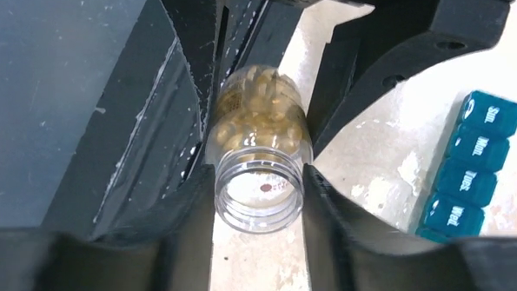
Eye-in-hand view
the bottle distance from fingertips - 1.6 centimeters.
